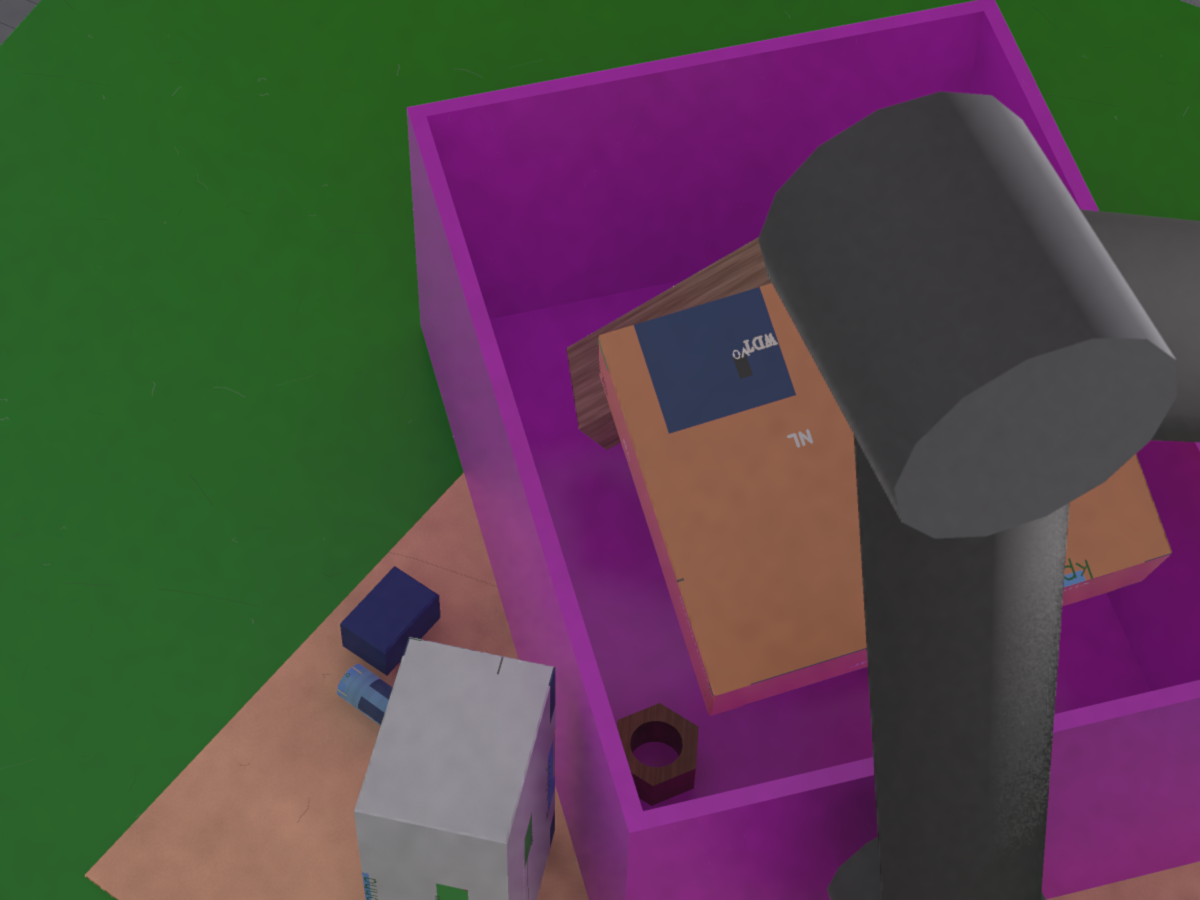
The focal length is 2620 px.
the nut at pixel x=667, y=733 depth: 124 cm.
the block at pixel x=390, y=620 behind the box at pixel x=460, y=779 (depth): 19 cm.
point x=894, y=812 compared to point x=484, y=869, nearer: Point x=894, y=812.
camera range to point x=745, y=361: 111 cm.
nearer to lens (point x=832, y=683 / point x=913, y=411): Point x=913, y=411.
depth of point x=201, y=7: 154 cm.
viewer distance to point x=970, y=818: 85 cm.
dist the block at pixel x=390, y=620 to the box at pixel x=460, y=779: 21 cm.
